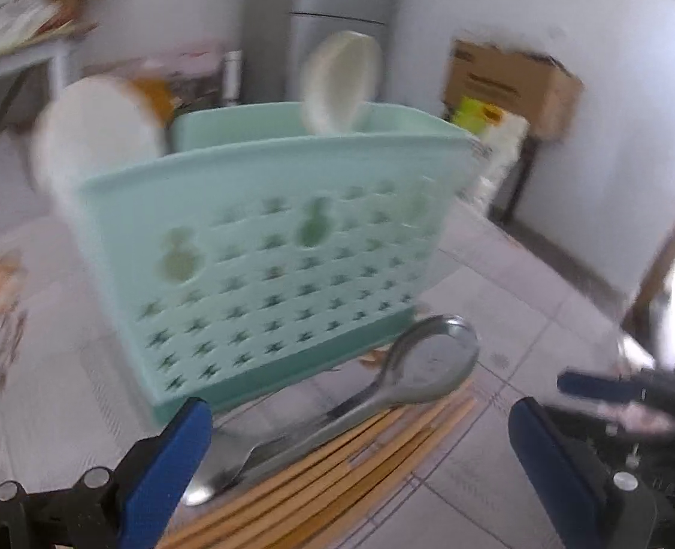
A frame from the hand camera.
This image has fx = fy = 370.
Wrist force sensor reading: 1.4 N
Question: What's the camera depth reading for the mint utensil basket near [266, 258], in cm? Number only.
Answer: 15.0

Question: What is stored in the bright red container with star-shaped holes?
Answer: The container is pale green, not red.

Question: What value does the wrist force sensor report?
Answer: The wrist force sensor reports a value of 1.4 N.

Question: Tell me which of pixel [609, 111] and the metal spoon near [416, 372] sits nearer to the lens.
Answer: metal spoon near [416, 372]

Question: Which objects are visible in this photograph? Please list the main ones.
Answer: The photograph shows a mint green basket, white spoons, metal spoons, light brown sticks, a cardboard box in the background and the gripper's fingers.

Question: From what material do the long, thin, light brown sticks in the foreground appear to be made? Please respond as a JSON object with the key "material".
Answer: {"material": "wood"}

